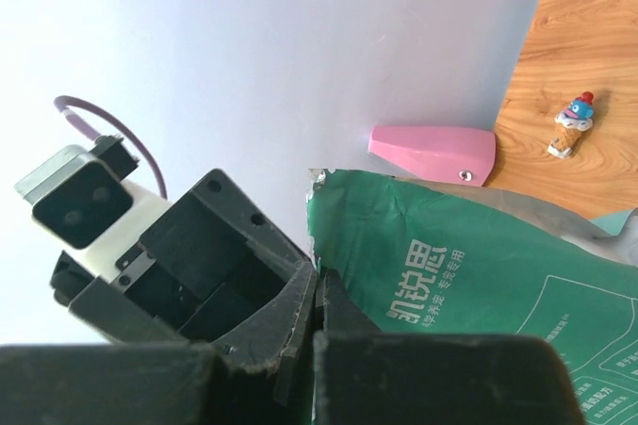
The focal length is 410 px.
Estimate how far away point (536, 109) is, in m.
0.59
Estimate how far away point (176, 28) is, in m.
0.60
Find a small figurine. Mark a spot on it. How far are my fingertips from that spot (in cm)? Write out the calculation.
Where the fingertips would meet: at (318, 272), depth: about 14.9 cm
Small figurine: at (573, 120), depth: about 47.7 cm
Ahead = object depth - fingertip depth = 47.7 - 14.9 = 32.8 cm
Right of the fingertips: about 29.0 cm
Down from the fingertips: about -14.1 cm
Straight-line distance = sqrt(ahead^2 + right^2 + down^2) = sqrt(32.8^2 + 29.0^2 + (-14.1)^2) = 46.0 cm
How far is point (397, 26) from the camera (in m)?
0.66
